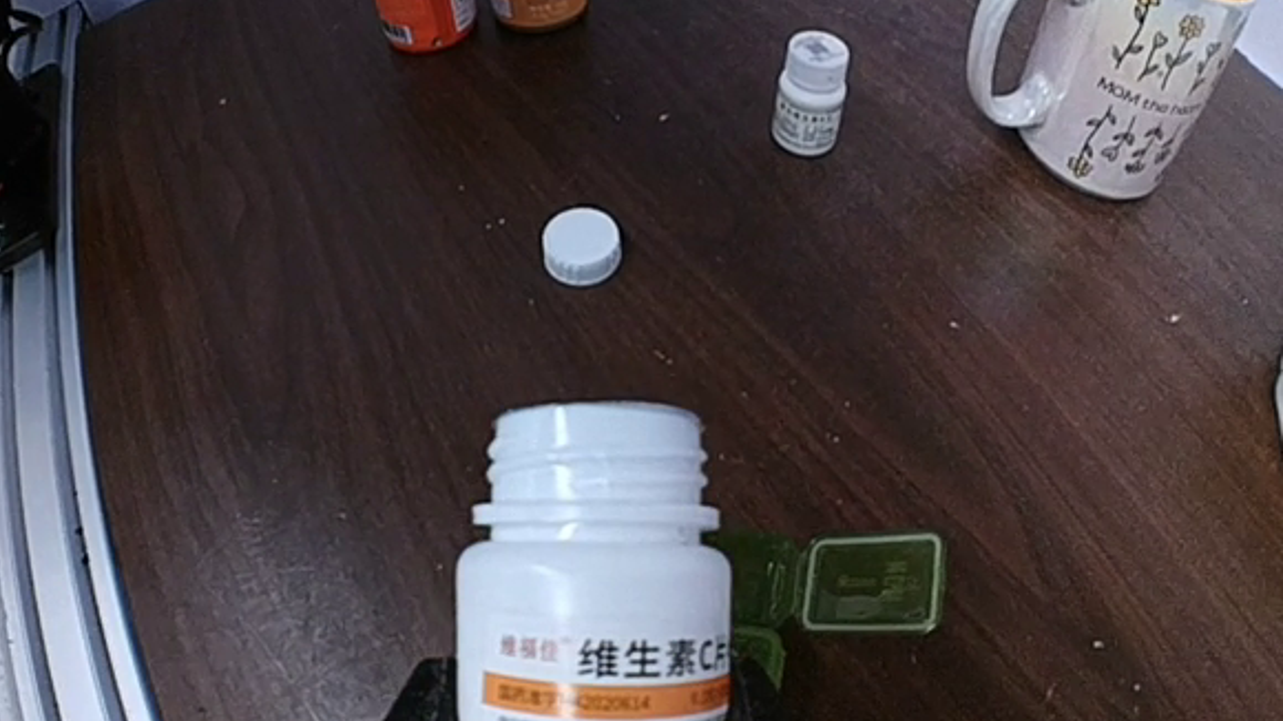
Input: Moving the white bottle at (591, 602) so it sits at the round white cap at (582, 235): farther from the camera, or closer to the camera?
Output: farther
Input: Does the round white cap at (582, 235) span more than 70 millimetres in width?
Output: no
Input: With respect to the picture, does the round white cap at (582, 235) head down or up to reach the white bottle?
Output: down
